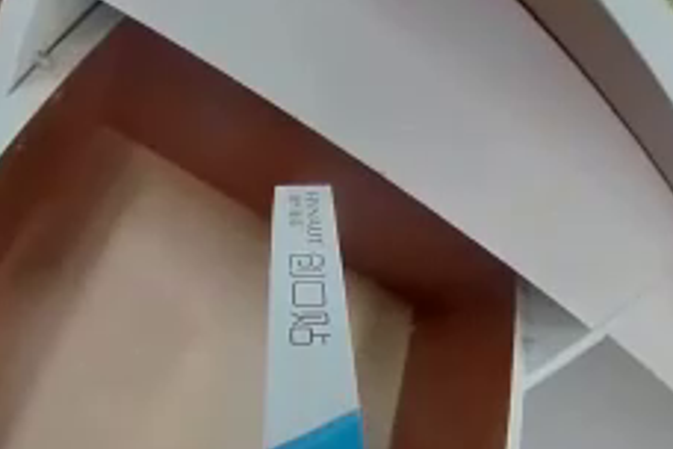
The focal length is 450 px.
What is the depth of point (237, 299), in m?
0.27
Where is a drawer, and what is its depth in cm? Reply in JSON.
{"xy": [60, 355], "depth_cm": 20.4}
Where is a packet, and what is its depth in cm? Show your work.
Pixel: (314, 385)
Endpoints: (267, 419), (361, 419)
Apparent size = 361 - 267 = 94 px
Physical size ≈ 2.2 cm
Depth = focal length × physical size / apparent size = 450 × 2.2 / 94 = 10.5 cm
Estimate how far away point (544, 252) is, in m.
0.18
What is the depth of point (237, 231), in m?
0.28
